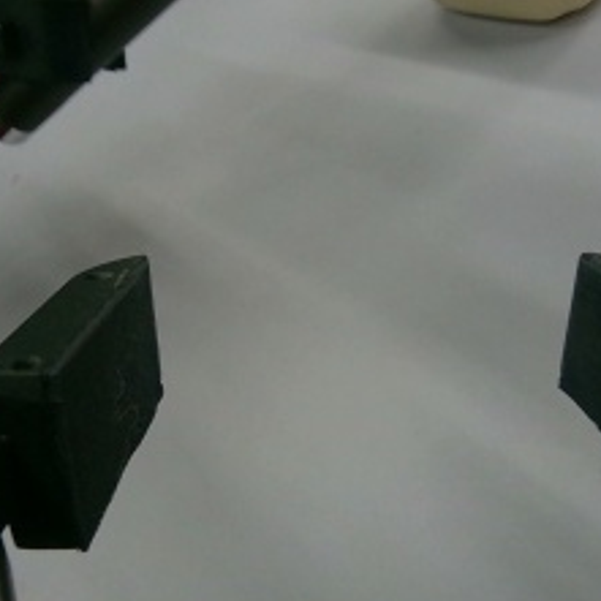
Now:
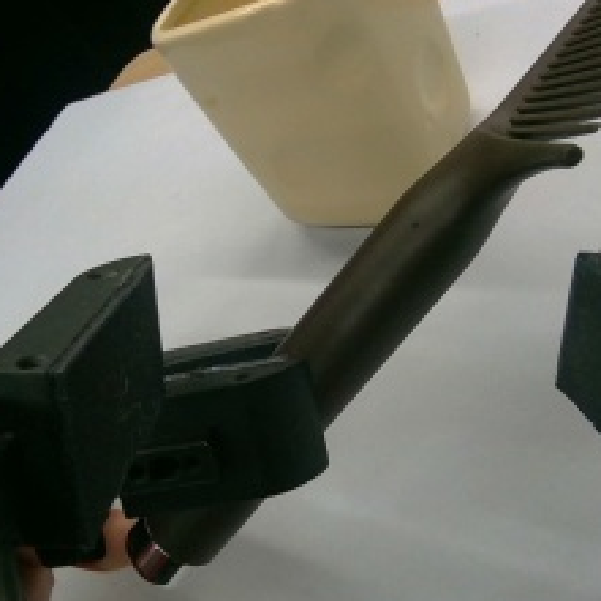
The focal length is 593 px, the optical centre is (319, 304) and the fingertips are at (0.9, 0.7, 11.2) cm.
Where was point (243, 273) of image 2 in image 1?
[367, 46]
